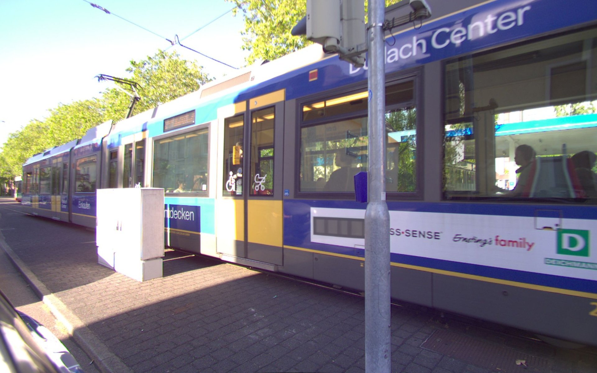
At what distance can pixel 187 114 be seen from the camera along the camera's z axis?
5813 mm

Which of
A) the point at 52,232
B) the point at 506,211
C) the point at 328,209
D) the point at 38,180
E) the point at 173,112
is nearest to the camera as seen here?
the point at 506,211

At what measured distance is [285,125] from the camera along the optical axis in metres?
4.15

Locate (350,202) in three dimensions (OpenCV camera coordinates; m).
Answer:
(0.62, 0.18, 3.42)

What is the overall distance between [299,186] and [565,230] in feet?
10.0

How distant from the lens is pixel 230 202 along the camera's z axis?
4835mm

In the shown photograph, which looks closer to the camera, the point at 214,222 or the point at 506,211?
the point at 506,211

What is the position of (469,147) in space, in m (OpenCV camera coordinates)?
(1.47, -0.31, 2.60)

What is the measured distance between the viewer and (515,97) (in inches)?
170

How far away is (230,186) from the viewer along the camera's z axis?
490 cm

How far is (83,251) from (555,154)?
29.7 feet

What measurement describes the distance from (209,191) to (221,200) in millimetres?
513

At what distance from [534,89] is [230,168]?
442 cm

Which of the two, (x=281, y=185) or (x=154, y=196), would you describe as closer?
(x=281, y=185)

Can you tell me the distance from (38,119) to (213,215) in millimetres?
80895

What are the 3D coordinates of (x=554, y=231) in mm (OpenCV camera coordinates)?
(1917, 326, 2281)

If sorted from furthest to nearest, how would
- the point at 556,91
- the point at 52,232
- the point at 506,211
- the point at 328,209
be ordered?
the point at 52,232, the point at 556,91, the point at 328,209, the point at 506,211

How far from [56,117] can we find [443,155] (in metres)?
63.5

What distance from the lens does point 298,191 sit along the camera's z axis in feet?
12.8

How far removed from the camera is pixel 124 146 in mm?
8012

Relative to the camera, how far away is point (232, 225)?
15.7 ft

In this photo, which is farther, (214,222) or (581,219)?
(214,222)

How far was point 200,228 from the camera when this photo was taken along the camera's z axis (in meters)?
5.42
